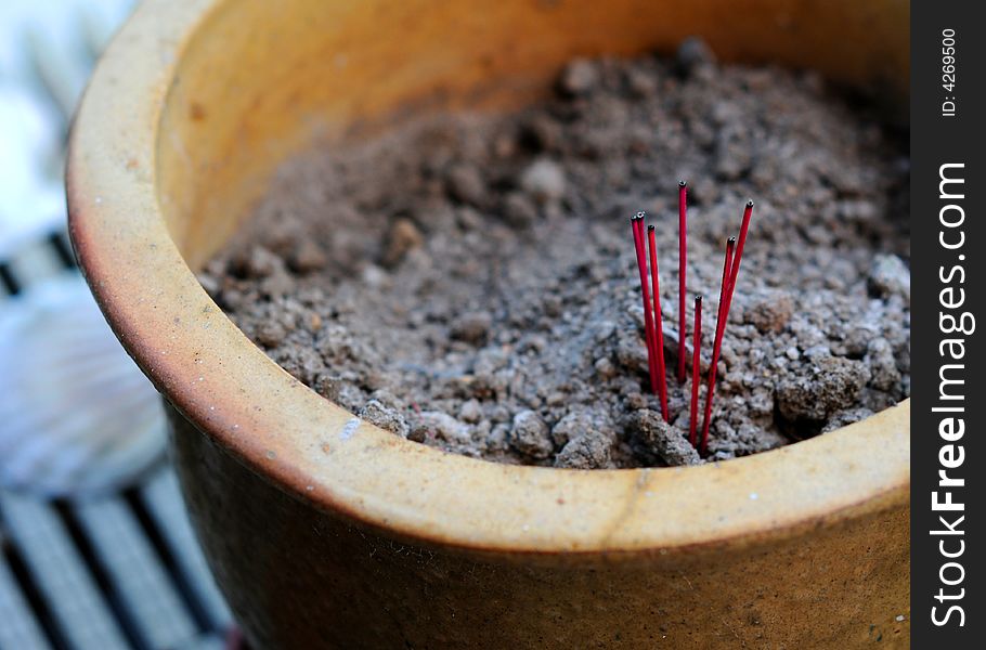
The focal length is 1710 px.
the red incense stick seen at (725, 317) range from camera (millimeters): 470
